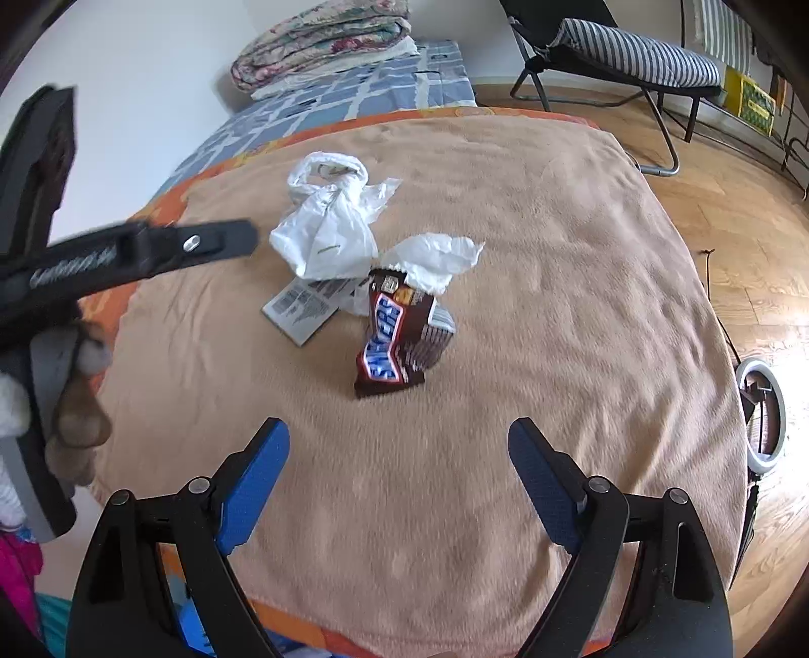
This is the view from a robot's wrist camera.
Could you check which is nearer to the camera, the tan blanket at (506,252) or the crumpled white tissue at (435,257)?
The crumpled white tissue, I think.
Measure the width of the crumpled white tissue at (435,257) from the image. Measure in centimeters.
Approximately 4.5 cm.
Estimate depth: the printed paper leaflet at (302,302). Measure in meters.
Roughly 0.231 m from the viewpoint.
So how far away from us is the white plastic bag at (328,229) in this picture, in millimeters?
Estimated at 225 mm.
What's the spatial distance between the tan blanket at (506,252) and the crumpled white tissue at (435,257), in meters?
About 0.073 m apart.
